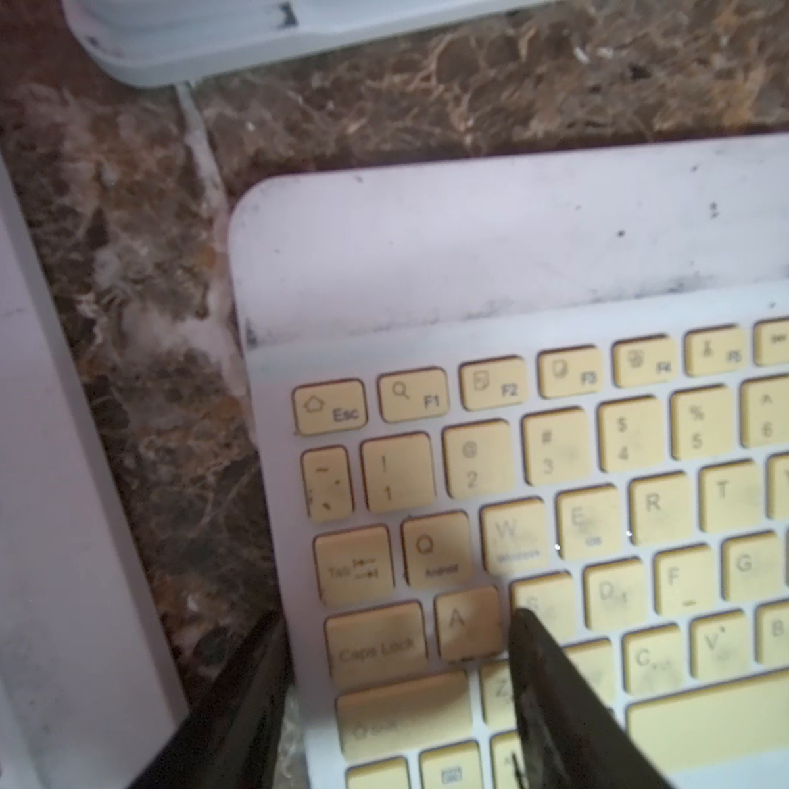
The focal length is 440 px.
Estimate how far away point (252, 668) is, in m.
0.076
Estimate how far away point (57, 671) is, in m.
0.087
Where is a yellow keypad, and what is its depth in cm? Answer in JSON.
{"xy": [496, 379], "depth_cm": 8.5}
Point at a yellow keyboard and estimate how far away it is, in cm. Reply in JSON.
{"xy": [737, 475], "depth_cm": 9.1}
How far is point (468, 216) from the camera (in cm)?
8.5
